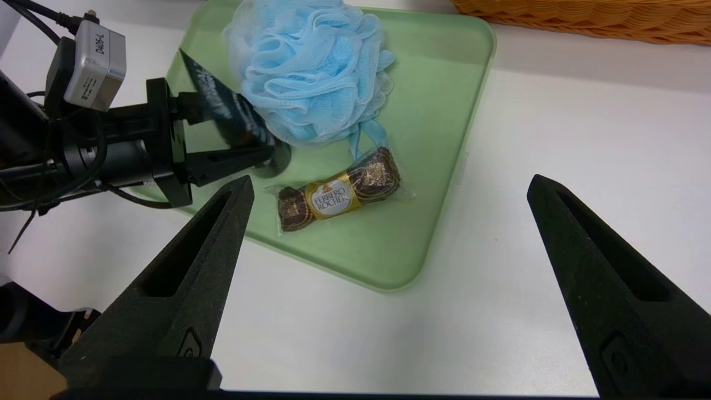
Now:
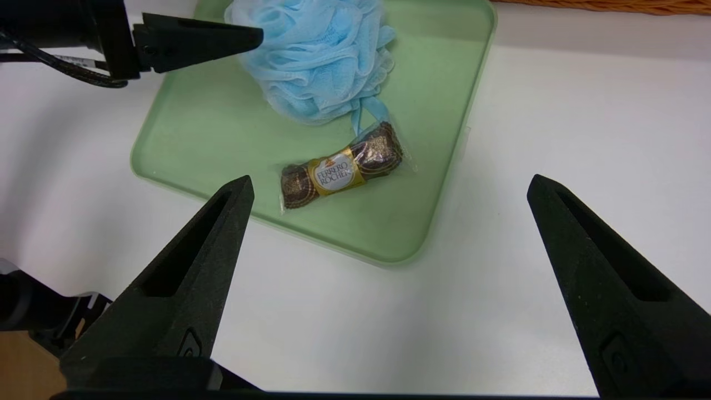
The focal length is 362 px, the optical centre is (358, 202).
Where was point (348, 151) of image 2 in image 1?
[345, 176]
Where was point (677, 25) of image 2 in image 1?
[675, 56]
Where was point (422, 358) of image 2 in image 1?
[419, 385]
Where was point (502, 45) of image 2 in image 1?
[502, 69]
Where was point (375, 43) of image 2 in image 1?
[374, 69]
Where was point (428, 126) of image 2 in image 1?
[427, 150]
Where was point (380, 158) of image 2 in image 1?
[377, 183]
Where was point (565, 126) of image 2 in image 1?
[563, 155]
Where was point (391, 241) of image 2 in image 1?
[389, 266]
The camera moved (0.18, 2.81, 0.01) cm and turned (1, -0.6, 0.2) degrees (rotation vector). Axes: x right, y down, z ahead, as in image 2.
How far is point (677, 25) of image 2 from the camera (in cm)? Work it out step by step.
Match in image 1: (675, 56)
Lens distortion: small
Without the rotation = (675, 56) rotated by (-1, 0.6, -0.2) degrees = (679, 61)
Shift in y = 61 − 25 = 36 px
Pixels from centre = 61 − 202 = -141 px
Depth = (focal length × move down − pixels from centre × move ahead) ÷ shift = (362 × 2.81 − (-141) × 0.01) ÷ 36 = (1017.22 − (-1.41)) ÷ 36 = 1018.63 ÷ 36 = 28.3 cm
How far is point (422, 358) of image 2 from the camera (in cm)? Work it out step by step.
Match in image 1: (419, 385)
Lens distortion: small
Without the rotation = (419, 385) rotated by (-1, 0.6, -0.2) degrees = (424, 393)
Shift in y = 393 − 358 = 35 px
Pixels from centre = 393 − 202 = 191 px
Depth = (focal length × move down − pixels from centre × move ahead) ÷ shift = (362 × 2.81 − 191 × 0.01) ÷ 35 = (1017.22 − 1.91) ÷ 35 = 1015.31 ÷ 35 = 29.0 cm
